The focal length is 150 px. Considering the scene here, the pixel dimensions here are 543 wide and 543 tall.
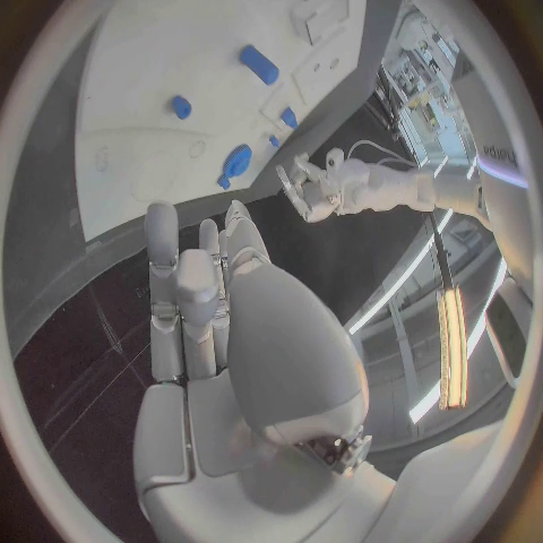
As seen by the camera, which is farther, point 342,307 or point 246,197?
point 342,307

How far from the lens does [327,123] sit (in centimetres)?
42.1

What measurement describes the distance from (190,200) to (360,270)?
42.22 inches

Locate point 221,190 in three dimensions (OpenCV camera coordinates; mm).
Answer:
(-101, -144, 315)

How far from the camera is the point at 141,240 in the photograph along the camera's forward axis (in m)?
0.22

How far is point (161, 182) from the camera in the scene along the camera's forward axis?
16.4cm

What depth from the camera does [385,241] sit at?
2.892 feet

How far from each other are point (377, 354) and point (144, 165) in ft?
10.33

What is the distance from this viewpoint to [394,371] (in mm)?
1699

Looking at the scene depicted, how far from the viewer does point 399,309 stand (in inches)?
74.28

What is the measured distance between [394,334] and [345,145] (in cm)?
270.4

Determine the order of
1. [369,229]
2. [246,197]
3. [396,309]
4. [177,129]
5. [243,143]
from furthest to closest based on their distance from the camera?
[396,309]
[369,229]
[246,197]
[243,143]
[177,129]

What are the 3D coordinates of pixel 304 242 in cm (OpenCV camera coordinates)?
(24.0, -14.4, 93.6)

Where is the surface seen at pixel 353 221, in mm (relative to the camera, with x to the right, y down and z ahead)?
(551, -255, 860)

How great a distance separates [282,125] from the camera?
252 mm

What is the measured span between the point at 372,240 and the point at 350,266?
0.22 meters

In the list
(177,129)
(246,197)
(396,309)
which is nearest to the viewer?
(177,129)

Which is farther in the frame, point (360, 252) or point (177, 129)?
point (360, 252)

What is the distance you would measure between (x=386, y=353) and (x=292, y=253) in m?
2.45

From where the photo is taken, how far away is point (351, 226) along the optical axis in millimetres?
872

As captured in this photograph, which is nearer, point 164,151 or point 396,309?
point 164,151

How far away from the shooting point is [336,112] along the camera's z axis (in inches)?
14.84

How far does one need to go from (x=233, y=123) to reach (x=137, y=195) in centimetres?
15.3
